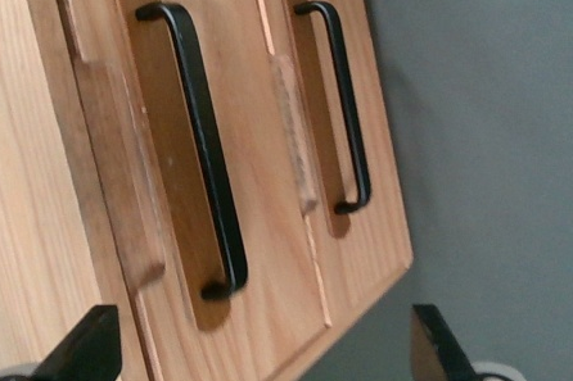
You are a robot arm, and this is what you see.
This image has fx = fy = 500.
**Question:** How far does the hand have to reach forward to get level with the handle at pixel (180, 25)? Reply in plain English.
**Answer:** The forward offset of the handle at pixel (180, 25) from the gripper's fingertips along the tool axis is 10.9 cm.

**Question:** To point the jaws dead-on at the handle at pixel (180, 25), how much should they move horizontally and vertically in the gripper frame? Reply in plain English.
**Answer:** Centering the claw on the handle at pixel (180, 25) means moving it 4.7 cm to the left and 10.1 cm up.

